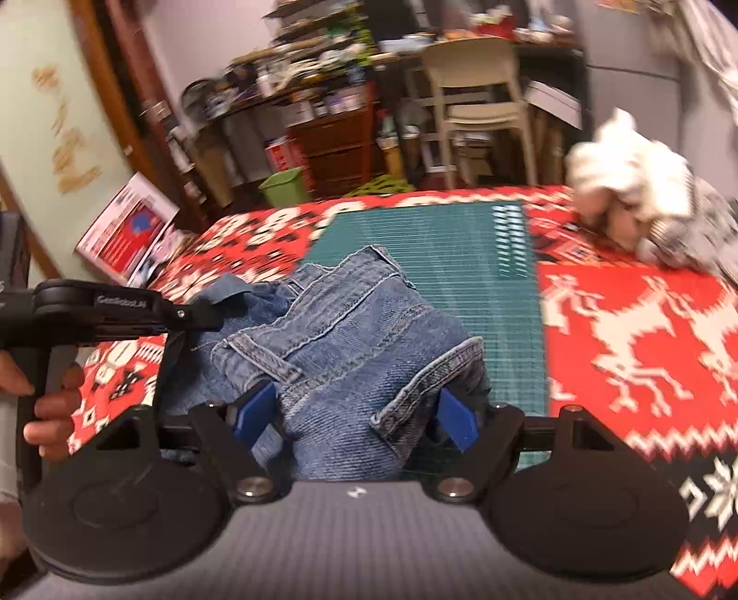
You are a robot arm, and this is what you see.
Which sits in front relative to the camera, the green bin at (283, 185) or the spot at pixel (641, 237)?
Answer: The spot at pixel (641, 237).
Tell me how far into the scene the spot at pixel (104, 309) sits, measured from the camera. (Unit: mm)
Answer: ~150 mm.
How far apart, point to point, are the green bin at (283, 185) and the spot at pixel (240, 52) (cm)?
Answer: ~115.6 cm.
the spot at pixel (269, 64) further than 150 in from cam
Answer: No.
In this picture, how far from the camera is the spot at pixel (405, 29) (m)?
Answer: ~1.234 m.
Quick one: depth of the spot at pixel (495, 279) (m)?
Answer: ~0.336 m.
